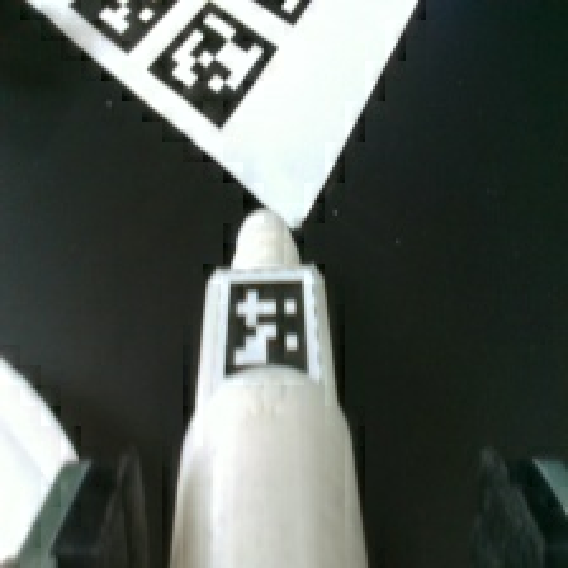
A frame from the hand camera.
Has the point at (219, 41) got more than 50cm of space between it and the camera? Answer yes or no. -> No
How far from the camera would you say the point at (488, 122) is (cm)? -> ~18.7cm
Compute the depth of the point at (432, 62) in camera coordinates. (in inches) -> ~8.1in
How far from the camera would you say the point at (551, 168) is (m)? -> ~0.176m
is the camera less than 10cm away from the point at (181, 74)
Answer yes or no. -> No
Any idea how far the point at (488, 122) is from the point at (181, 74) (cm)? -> ~14.6cm
